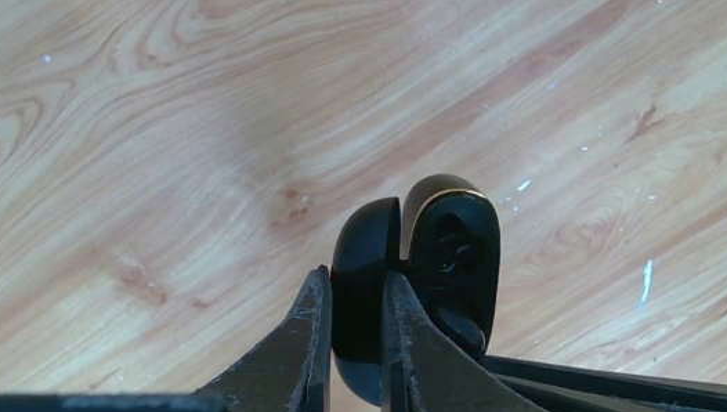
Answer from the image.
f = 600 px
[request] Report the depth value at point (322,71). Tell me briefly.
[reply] About 11.4 in.
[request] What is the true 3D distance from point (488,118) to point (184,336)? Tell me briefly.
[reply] Estimated: 7.9 in.
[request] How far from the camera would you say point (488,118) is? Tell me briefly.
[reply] Approximately 12.2 in.
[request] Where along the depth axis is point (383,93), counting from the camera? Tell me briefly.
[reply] The depth is 11.8 in.
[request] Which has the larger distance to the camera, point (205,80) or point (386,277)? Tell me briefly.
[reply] It would be point (205,80).
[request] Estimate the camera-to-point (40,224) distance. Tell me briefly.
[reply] Estimated at 11.5 in.
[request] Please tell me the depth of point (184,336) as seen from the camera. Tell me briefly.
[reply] Approximately 12.7 in.
